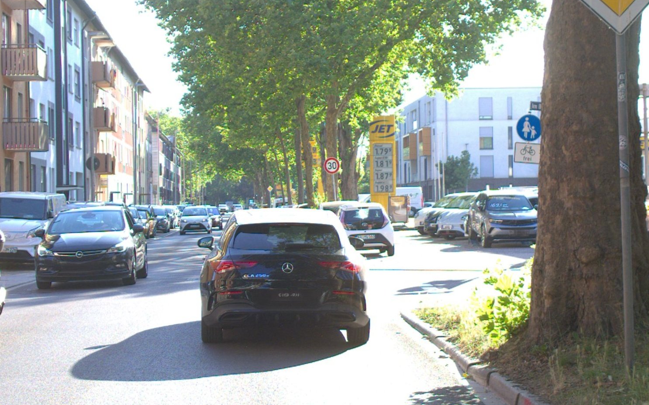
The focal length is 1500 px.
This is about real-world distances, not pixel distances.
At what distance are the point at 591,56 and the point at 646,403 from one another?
347cm

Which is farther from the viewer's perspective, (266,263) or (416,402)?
(266,263)

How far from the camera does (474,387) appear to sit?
12473 millimetres

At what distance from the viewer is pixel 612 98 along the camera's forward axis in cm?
1205

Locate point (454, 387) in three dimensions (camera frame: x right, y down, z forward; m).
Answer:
(1.07, 1.52, 12.37)

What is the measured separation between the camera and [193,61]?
63459 mm

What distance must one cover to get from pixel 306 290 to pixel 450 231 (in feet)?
122

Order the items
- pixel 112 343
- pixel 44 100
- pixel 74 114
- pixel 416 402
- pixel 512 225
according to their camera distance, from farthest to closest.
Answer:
pixel 74 114 > pixel 44 100 > pixel 512 225 > pixel 112 343 > pixel 416 402

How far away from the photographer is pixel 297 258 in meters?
14.7

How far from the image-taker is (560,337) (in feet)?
39.4

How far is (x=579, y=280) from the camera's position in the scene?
12087 mm

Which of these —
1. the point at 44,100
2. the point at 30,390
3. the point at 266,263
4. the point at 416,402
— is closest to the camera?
the point at 416,402

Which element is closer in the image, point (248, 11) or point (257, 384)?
point (257, 384)

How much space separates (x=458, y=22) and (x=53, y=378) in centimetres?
4396

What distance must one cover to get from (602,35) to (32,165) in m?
51.5

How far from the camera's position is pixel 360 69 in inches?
1935

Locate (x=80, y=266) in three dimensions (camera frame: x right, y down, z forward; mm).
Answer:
(-4268, 1112, 26117)

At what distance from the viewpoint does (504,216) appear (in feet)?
143

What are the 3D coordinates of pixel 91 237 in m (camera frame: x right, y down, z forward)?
(-4.25, 0.64, 27.16)

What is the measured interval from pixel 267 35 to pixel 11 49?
10630mm

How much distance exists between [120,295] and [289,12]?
2498 cm

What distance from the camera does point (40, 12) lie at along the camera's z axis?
62546 millimetres

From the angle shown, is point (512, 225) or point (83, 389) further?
point (512, 225)
